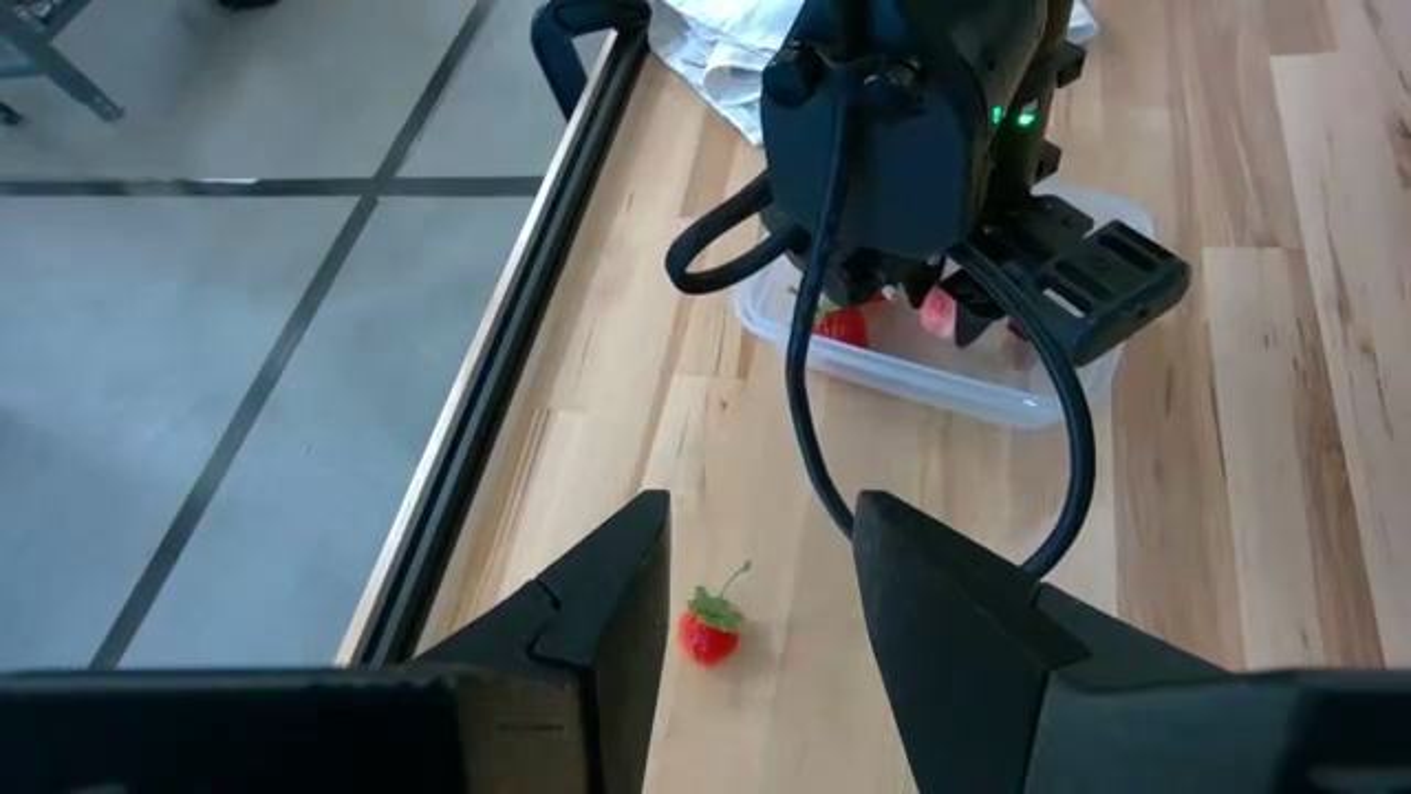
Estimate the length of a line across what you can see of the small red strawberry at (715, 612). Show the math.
True size ≈ 2.5 cm
Edge pixels: (687, 609), (742, 616)
Apparent size = √((742 - 687)² + (616 - 609)²) = 55 px
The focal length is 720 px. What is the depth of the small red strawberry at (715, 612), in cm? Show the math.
Distance from the camera = focal length × true size / apparent size = 720 × 2.5 / 55 = 32.7 cm
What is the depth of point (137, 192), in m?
2.338
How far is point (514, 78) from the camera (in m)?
2.166
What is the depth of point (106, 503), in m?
1.678
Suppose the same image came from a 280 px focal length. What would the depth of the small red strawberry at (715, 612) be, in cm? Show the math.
Distance from the camera = focal length × true size / apparent size = 280 × 2.5 / 55 = 12.7 cm
